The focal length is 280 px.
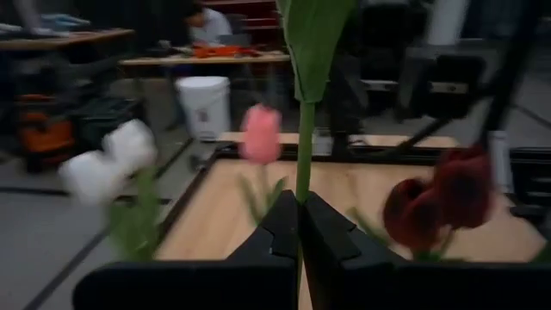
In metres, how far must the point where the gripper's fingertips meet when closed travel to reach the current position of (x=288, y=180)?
0.62

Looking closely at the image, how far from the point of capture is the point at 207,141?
2812 mm

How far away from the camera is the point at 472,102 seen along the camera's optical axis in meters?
0.27

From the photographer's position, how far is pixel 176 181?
2240mm

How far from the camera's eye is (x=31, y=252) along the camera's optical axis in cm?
166.9

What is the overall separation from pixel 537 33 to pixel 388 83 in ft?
1.75

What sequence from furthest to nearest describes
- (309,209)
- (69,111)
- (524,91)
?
(524,91) > (69,111) > (309,209)

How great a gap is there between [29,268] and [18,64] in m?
2.49

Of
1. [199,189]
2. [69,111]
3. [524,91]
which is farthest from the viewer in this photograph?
[524,91]

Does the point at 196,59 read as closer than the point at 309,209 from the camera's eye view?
No

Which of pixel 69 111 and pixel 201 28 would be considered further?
pixel 201 28

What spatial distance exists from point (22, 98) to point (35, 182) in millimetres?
732

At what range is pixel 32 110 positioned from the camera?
7.654ft

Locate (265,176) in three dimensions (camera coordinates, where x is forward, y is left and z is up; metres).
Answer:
(0.748, 0.031, -0.050)

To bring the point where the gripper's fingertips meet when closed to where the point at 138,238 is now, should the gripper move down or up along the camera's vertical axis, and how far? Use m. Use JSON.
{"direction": "down", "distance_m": 0.053}

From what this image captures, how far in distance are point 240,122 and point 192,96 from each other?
728mm

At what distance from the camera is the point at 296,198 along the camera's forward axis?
0.10m

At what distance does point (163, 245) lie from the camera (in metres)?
0.55

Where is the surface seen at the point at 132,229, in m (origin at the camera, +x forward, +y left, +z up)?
(0.242, 0.127, -0.063)

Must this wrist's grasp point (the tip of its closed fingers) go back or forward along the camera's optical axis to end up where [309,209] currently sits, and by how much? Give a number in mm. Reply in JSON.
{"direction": "back", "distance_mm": 23}

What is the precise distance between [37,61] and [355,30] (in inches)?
157.26

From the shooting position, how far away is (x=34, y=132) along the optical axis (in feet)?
7.58

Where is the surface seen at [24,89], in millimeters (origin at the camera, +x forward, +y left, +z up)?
(2957, 2709, 733)

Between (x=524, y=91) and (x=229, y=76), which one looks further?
(x=524, y=91)

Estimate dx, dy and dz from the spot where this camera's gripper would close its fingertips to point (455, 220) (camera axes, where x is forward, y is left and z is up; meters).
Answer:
(0.037, -0.084, -0.014)

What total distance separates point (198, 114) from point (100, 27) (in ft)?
7.63

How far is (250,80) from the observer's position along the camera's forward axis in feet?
10.63
